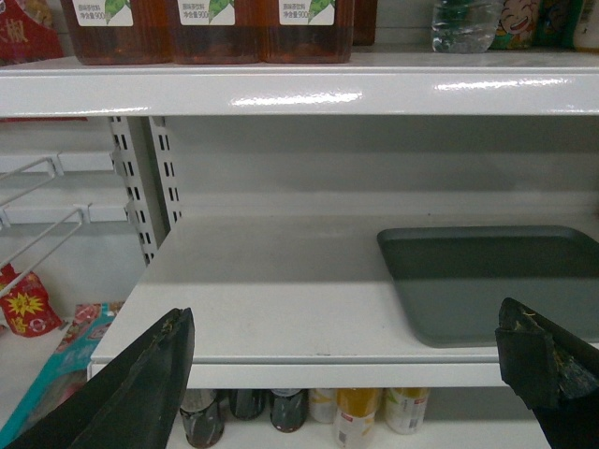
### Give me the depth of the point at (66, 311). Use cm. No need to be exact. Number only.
81

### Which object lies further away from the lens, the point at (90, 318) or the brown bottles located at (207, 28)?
point at (90, 318)

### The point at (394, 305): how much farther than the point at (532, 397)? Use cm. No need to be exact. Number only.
40

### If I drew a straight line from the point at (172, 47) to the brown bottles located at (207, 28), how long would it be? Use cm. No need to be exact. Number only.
3

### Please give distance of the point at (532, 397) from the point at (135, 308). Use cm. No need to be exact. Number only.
49

